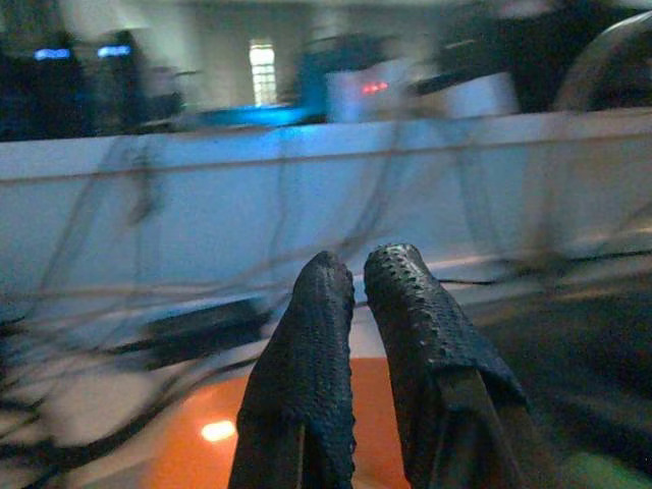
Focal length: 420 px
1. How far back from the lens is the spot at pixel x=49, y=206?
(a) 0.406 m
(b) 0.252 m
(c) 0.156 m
a
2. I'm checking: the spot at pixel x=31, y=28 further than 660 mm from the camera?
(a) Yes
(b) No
b
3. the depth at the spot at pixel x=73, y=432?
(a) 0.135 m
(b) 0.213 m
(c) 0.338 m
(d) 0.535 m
c
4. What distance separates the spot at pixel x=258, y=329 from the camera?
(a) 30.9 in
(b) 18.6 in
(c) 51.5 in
b
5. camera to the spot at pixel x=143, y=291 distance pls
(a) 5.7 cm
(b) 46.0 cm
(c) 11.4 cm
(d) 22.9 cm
b
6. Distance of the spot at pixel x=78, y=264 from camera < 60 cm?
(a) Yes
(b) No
a
